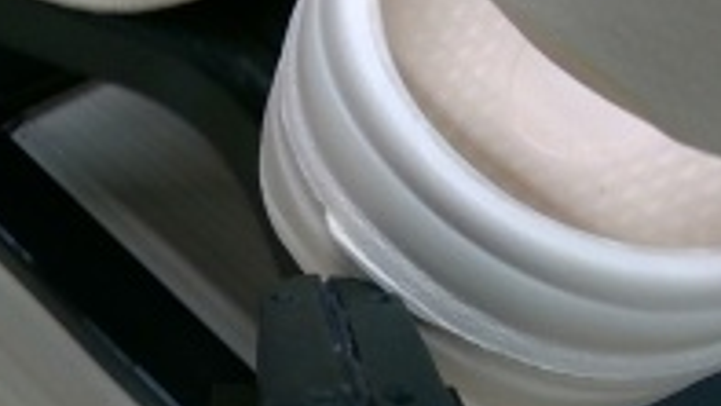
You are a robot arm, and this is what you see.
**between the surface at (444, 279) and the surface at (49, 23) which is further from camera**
surface at (49, 23)

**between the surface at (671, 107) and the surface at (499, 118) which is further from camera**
surface at (499, 118)

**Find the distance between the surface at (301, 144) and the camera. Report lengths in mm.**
129

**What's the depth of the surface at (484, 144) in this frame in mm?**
121

